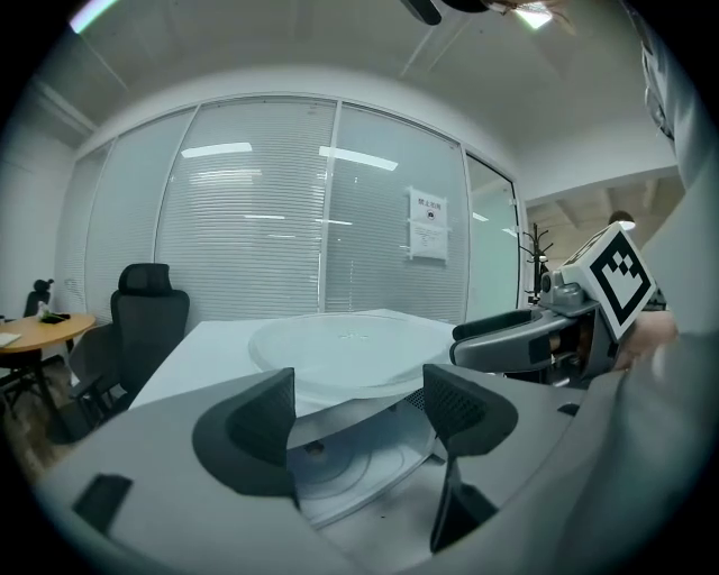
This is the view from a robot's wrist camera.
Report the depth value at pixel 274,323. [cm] 28.0 centimetres
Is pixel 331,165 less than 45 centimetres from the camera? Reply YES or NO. NO
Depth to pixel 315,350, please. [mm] 186 millimetres
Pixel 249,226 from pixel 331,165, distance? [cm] 58.1 centimetres
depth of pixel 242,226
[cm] 77.0 centimetres
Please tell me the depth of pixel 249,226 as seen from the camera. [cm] 78.2 centimetres
